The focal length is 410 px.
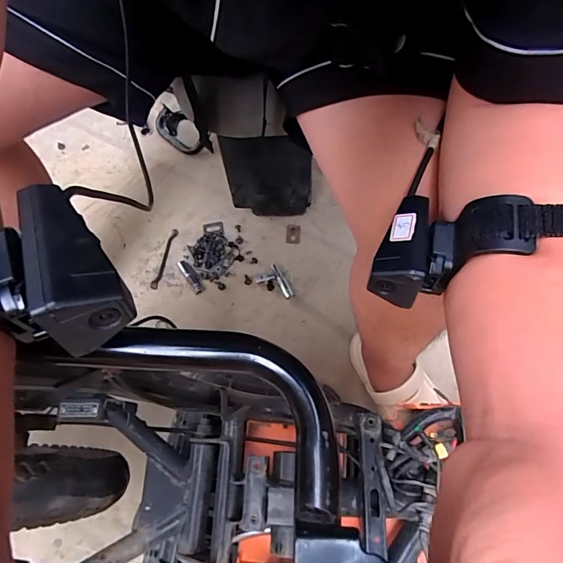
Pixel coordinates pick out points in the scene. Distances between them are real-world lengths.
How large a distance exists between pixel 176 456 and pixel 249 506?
0.102m

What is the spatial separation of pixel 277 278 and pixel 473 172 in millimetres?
600

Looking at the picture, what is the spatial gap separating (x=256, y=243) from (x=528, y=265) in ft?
2.303

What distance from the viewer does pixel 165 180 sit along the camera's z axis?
92.4 cm

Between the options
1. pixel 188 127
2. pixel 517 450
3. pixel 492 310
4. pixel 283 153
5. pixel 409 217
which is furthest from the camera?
pixel 188 127

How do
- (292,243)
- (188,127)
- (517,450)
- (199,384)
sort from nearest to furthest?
1. (517,450)
2. (199,384)
3. (292,243)
4. (188,127)

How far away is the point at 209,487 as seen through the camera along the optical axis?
0.456 metres

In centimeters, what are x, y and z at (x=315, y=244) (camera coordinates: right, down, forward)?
(7.0, -7.8, 86.2)

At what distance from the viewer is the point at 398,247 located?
242mm

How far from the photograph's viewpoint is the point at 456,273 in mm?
228

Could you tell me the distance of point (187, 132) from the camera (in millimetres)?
963

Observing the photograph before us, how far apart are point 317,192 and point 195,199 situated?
0.889ft

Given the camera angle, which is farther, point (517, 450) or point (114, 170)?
point (114, 170)

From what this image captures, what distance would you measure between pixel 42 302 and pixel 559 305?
0.207 meters

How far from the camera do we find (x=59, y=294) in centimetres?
13.8

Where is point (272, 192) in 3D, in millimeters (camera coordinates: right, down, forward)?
(-18, -171, 792)

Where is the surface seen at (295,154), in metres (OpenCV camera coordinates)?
(0.023, -0.211, 0.681)

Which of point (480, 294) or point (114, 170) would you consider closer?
point (480, 294)

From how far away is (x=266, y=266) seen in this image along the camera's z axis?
858 millimetres

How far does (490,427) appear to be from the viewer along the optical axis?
16.6 centimetres

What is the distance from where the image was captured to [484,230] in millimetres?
215

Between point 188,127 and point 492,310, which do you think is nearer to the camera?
point 492,310

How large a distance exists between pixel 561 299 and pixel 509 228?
45 millimetres
